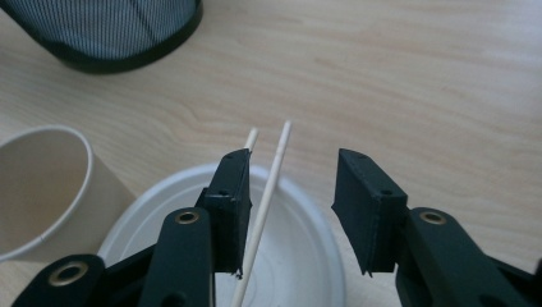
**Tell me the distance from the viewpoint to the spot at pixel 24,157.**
16.0 centimetres

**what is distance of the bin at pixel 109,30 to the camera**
26.1 centimetres

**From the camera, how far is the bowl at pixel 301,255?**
16.8 centimetres

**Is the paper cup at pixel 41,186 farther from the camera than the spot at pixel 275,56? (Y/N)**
N

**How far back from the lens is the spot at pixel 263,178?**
16.6 centimetres

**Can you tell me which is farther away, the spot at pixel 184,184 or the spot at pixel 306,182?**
the spot at pixel 306,182

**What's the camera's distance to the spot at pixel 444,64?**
25.0 centimetres

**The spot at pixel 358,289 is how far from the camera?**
17.0 centimetres

